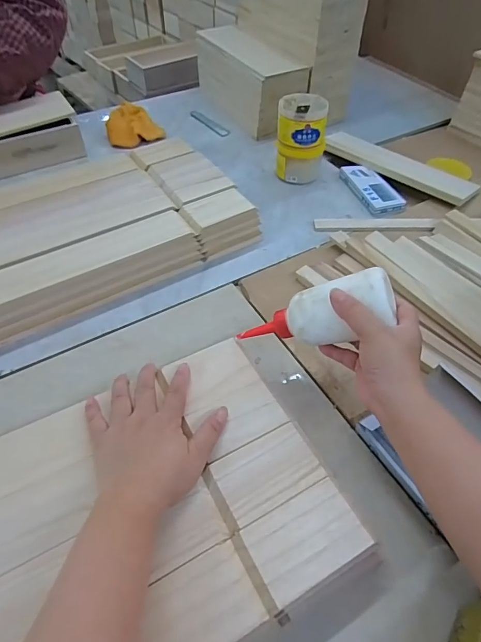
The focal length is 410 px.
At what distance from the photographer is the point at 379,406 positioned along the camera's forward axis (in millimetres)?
333

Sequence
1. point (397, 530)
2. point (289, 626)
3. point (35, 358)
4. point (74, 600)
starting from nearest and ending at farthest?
point (74, 600) < point (289, 626) < point (397, 530) < point (35, 358)

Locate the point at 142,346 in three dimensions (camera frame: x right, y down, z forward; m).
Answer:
(-0.117, 0.031, 0.495)

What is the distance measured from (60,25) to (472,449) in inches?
35.26

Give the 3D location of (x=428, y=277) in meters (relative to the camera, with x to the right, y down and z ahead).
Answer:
(0.237, -0.055, 0.520)

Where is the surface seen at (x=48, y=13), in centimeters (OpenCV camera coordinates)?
(-32.6, -52.2, 70.1)

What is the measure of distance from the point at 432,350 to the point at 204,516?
0.308 m

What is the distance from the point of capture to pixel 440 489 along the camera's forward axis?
27.9 centimetres

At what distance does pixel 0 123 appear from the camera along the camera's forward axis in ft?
2.292

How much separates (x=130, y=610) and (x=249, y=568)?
0.091 metres

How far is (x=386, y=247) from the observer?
55.3 centimetres

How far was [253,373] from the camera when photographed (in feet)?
1.369

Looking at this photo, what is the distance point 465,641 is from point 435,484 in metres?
0.107

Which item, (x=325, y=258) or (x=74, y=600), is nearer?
(x=74, y=600)

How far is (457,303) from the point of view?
49.2 centimetres

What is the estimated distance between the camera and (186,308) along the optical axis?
527 millimetres

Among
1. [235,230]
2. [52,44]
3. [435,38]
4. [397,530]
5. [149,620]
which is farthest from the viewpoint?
[435,38]

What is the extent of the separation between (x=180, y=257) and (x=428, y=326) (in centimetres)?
32.5

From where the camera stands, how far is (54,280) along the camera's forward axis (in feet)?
1.585

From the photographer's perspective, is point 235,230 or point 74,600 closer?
point 74,600

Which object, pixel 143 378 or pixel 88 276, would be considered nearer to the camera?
pixel 143 378

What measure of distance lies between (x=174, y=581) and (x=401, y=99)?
1.059 meters

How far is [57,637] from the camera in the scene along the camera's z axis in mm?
216
